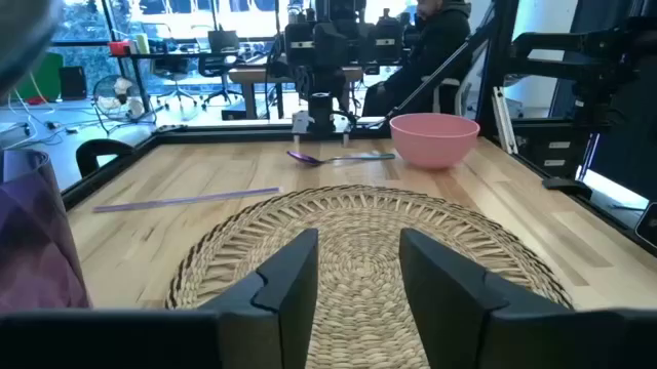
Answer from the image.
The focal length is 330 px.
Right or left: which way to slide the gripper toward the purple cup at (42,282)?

Left.

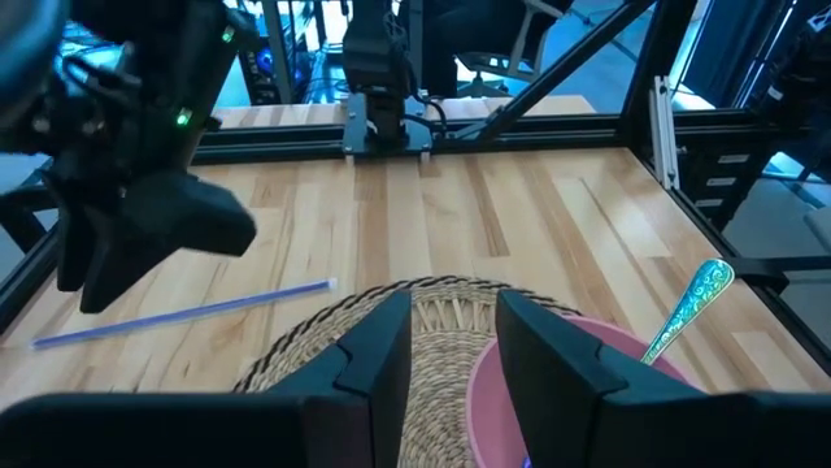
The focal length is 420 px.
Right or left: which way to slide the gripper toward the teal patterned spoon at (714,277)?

Right.

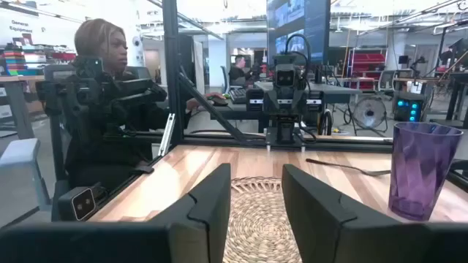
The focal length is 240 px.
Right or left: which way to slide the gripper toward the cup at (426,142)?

Right.

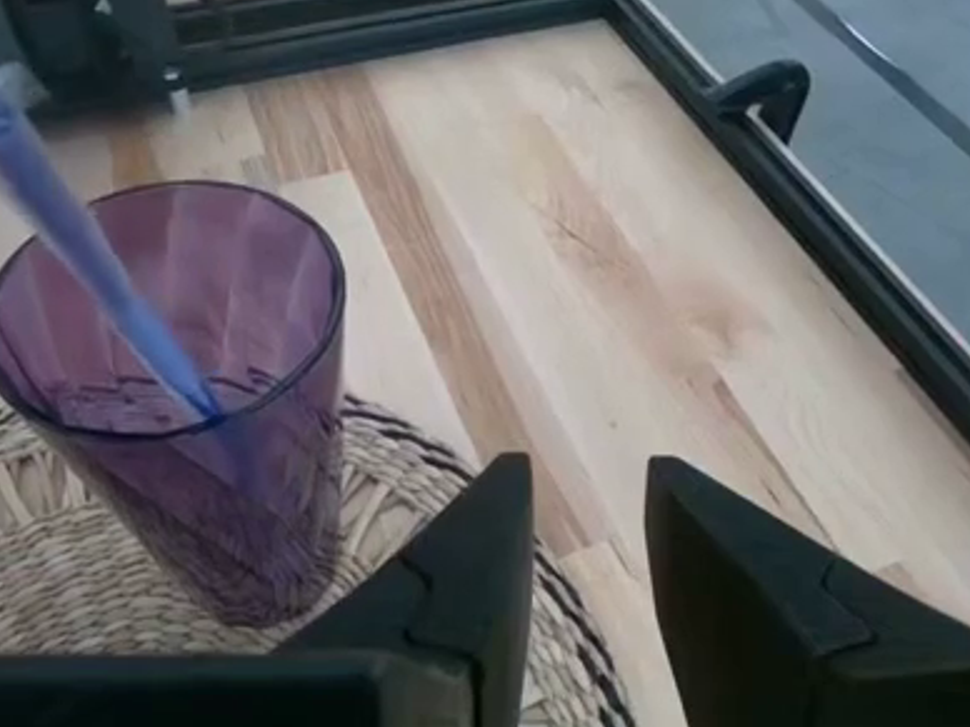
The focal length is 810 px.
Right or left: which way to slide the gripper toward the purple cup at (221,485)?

Left.

